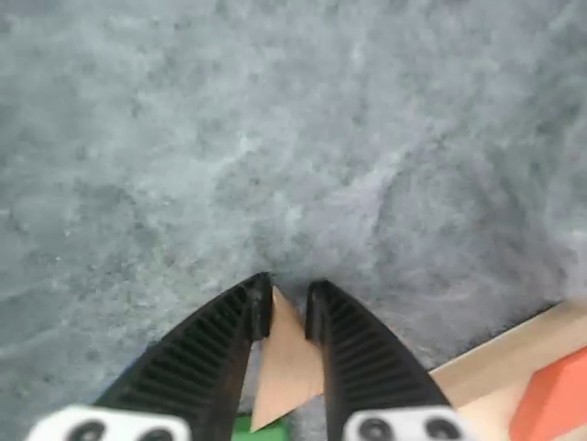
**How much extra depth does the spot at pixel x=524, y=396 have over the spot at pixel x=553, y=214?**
0.024 m

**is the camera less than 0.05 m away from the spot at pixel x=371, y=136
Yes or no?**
no

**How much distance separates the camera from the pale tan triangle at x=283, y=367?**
0.121 m

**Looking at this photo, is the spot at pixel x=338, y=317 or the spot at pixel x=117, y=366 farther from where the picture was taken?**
the spot at pixel x=117, y=366

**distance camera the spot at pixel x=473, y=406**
0.137 m

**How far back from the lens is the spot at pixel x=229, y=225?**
0.113 m

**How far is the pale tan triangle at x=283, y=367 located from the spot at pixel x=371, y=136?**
0.070 m

